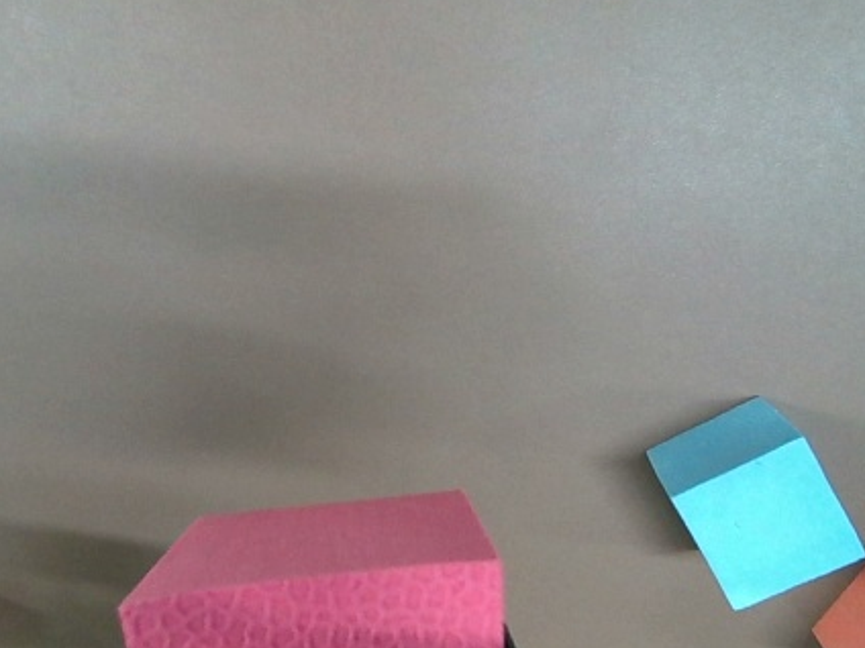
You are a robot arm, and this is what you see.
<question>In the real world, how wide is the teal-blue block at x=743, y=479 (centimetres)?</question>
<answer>about 5.7 centimetres</answer>
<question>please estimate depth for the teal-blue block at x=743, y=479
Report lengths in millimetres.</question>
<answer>about 322 millimetres</answer>
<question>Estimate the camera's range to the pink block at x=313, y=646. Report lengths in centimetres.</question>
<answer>about 12.3 centimetres</answer>
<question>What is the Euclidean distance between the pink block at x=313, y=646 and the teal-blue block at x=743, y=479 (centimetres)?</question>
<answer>about 25.4 centimetres</answer>
